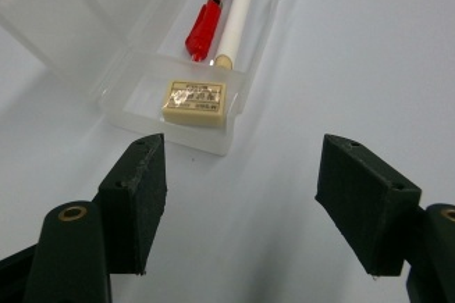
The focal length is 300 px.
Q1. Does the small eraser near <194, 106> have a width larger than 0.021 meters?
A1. Yes

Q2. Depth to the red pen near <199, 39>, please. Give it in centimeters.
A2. 19.0 centimeters

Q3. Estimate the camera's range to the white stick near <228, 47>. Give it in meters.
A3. 0.182 meters

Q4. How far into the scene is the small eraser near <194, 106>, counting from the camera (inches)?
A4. 6.3 inches

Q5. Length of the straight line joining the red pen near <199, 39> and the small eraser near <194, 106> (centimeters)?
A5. 5.4 centimeters

